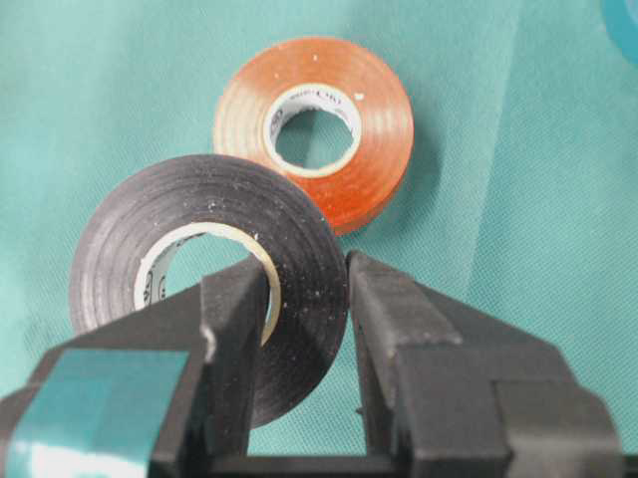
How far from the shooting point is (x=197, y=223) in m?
0.155

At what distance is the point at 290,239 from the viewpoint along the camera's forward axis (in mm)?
156

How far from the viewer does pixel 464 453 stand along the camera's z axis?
78 millimetres

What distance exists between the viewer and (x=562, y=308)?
23.9cm

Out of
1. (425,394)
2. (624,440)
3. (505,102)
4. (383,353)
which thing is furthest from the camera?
(505,102)

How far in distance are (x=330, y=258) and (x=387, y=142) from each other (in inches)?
3.57

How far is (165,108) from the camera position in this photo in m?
0.261

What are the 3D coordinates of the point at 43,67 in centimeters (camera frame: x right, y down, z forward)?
(-11.2, -7.5, 26.6)

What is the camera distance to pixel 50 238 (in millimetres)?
253

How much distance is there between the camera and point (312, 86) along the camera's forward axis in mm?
241

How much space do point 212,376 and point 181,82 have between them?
0.638 ft

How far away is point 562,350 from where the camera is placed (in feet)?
0.777

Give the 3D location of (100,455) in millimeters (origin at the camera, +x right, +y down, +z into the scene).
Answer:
(-26, 25, 77)

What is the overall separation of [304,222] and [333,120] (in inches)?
4.36

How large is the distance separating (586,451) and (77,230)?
22.0 centimetres

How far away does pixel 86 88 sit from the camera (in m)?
0.264

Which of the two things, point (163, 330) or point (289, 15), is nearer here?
point (163, 330)

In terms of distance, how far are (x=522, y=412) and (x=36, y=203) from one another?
22.6 cm

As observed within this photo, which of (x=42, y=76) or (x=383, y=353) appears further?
(x=42, y=76)

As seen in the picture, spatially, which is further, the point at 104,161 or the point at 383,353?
the point at 104,161

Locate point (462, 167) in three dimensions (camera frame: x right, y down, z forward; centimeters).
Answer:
(5.7, -3.1, 25.1)

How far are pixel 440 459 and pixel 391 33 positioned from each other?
21.7 centimetres

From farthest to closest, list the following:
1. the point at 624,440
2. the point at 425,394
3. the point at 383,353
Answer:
the point at 624,440
the point at 383,353
the point at 425,394
